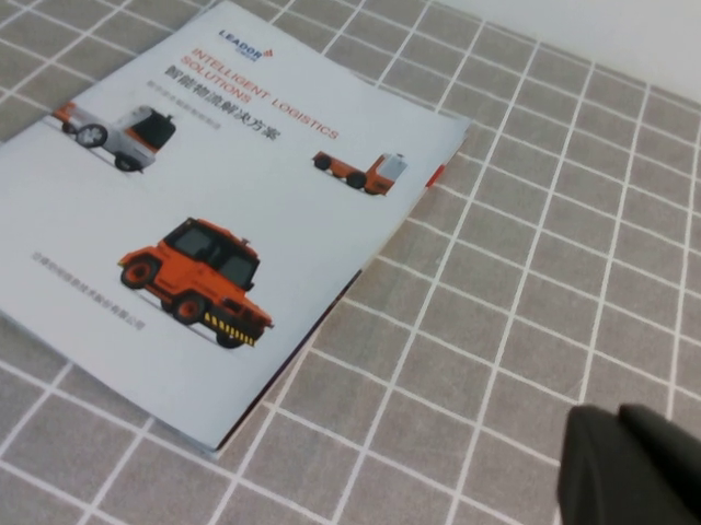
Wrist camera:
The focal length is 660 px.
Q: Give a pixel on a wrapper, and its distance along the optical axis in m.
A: I can't tell, because I don't see any wrapper.
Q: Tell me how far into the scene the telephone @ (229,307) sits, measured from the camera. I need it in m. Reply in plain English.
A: This photo doesn't show any telephone.
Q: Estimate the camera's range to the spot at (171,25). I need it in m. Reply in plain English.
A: Maybe 0.480 m.
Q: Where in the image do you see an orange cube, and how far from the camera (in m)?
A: I can't find the orange cube in this picture.
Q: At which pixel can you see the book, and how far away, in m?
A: (218,218), 0.385 m
